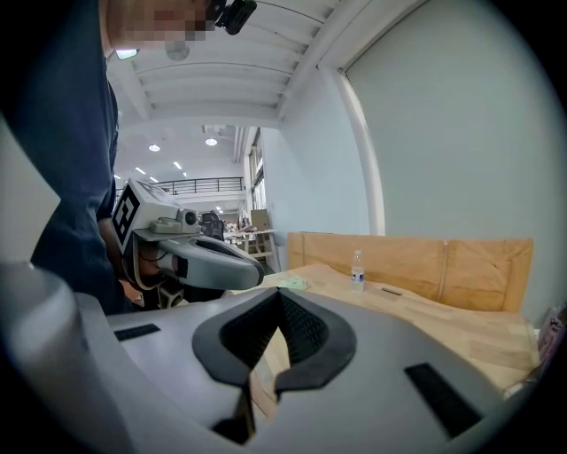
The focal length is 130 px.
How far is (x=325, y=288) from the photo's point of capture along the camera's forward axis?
2.452ft

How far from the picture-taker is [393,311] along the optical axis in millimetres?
416

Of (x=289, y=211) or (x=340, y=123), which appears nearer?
(x=340, y=123)

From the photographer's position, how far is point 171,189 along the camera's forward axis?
5.043m

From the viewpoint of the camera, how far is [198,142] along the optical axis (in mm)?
4562

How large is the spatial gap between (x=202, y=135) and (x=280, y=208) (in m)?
4.990

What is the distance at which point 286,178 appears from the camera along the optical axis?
2.002 m

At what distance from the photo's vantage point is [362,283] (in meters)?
0.628

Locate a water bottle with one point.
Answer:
(356, 269)

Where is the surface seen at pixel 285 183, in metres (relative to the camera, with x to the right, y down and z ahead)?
(0.029, -0.640, 2.038)

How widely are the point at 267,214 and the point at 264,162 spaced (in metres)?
1.263

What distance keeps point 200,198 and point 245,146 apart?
3.072m

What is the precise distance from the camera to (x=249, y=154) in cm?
564.3

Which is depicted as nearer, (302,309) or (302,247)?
(302,309)

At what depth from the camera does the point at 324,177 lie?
121.0 cm

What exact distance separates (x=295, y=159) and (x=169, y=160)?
6281 mm

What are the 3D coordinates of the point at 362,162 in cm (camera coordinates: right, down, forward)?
(56.2, -44.4, 82.5)

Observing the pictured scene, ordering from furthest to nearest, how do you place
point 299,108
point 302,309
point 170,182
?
1. point 170,182
2. point 299,108
3. point 302,309
